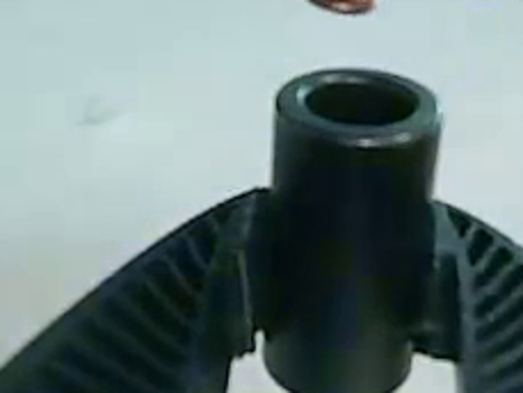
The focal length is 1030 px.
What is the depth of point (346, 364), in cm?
12.8
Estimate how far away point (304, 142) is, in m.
0.119
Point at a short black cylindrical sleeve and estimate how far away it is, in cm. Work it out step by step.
Pixel: (352, 229)
Opposite edges: (270, 233), (432, 241)
Apparent size = sqrt((432 - 270)^2 + (241 - 233)^2) = 162 px
Real size: about 2.0 cm
Depth = focal length * real size / apparent size = 1030 * 2.0 / 162 = 12.7 cm
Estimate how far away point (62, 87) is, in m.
0.482
